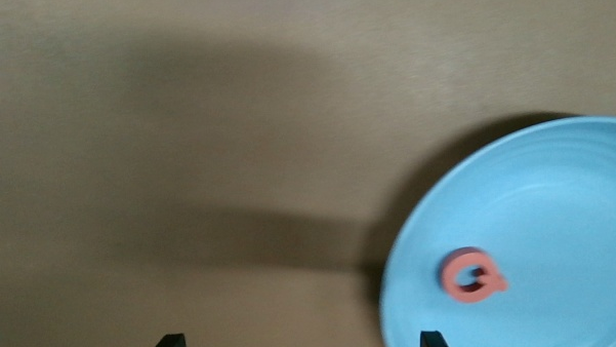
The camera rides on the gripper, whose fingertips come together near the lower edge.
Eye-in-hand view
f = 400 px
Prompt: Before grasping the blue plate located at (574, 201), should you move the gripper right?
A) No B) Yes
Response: B) Yes

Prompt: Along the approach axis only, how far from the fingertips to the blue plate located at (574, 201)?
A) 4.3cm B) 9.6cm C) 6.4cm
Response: C) 6.4cm

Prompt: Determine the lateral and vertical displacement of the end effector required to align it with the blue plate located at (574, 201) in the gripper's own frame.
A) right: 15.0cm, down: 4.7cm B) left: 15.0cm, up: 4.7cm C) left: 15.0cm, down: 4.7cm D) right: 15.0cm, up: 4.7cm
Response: D) right: 15.0cm, up: 4.7cm

